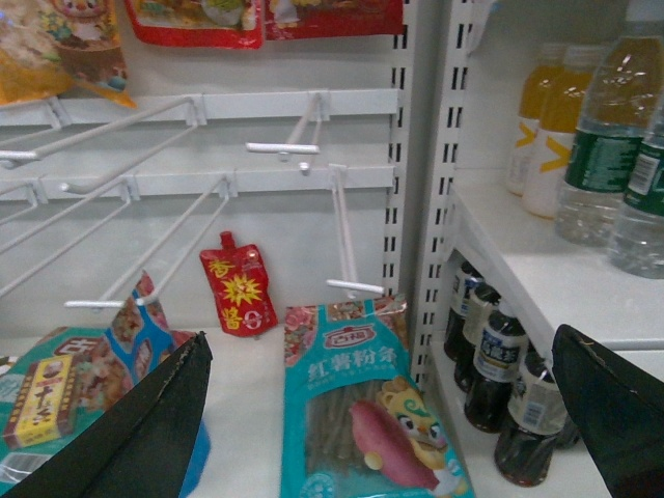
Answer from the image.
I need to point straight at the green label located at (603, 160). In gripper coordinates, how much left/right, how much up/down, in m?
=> right by 0.238 m and down by 0.045 m
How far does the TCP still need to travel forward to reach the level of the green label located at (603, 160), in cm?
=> 30.3 cm
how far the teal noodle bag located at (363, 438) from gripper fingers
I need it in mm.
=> 394 mm
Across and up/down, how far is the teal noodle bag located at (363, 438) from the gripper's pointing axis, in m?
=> right by 0.018 m and down by 0.329 m
